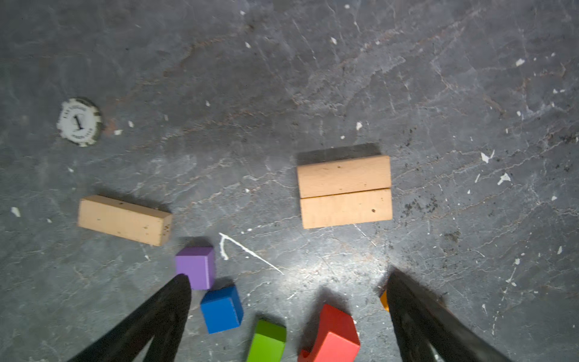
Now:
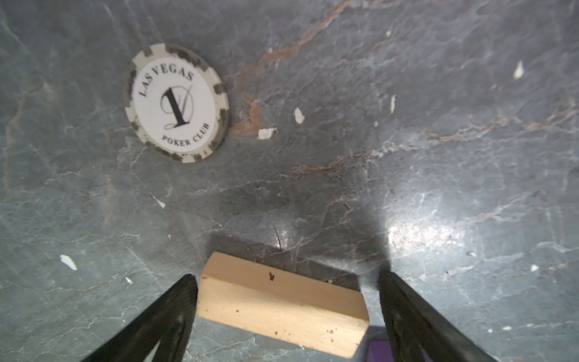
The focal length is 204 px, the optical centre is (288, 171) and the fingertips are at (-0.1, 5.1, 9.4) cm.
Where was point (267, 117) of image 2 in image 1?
[118, 125]
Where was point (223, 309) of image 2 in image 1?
[92, 219]
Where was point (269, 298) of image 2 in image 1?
[114, 209]
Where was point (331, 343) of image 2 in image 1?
[147, 235]
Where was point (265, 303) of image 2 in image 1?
[112, 213]
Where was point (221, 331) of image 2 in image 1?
[101, 252]
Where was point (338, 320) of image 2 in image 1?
[148, 219]
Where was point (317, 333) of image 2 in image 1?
[139, 229]
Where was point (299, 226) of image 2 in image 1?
[137, 177]
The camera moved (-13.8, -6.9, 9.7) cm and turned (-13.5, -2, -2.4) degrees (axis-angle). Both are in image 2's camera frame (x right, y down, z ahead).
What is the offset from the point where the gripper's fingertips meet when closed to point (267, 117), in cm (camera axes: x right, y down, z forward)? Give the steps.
Match in image 1: (118, 125)
Lens distortion: small
With the camera's turn undone = (118, 125) rotated by (13.5, 2, 2.4) degrees = (118, 65)
Disparity in x = 118 - 267 = -149 px
Pixels from centre = 118 - 288 = -170 px
Depth = (focal length · move right - pixels from centre · move ahead) / disparity = (204 · (-13.8) - (-170) · 9.7) / (-149) = (-2815.2 - (-1649)) / (-149) = -1166.2 / (-149) = 7.8 cm
Right of the camera = (x - centre x) · depth / focal length = (267 - 288) · 7.8 / 204 = -0.8 cm
Down from the camera = (y - centre y) · depth / focal length = (117 - 171) · 7.8 / 204 = -2.1 cm
Offset = (right, down, depth) - fingertips = (-0.8, -2.1, 7.8) - (-0.1, 5.1, 9.4) = (-0.7, -7.2, -1.6) cm
Between the fingers? no
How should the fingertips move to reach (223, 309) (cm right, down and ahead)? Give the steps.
Match in image 1: (92, 219)
Lens distortion: small
With the camera's turn undone = (92, 219) rotated by (13.5, 2, 2.4) degrees = (108, 162)
Disparity in y = 162 - 309 = -147 px
Pixels from centre = 162 - 171 = -9 px
Depth = (focal length · move down - pixels from centre · move ahead) / disparity = (204 · (-6.9) - (-9) · 9.7) / (-147) = (-1407.6 - (-87.3)) / (-147) = -1320.3 / (-147) = 9.0 cm
Right of the camera ≈ -2.9 cm
Down from the camera ≈ 5.7 cm
Offset = (right, down, depth) - fingertips = (-2.9, 5.7, 9.0) - (-0.1, 5.1, 9.4) = (-2.8, 0.6, -0.4) cm
Between the fingers? maybe
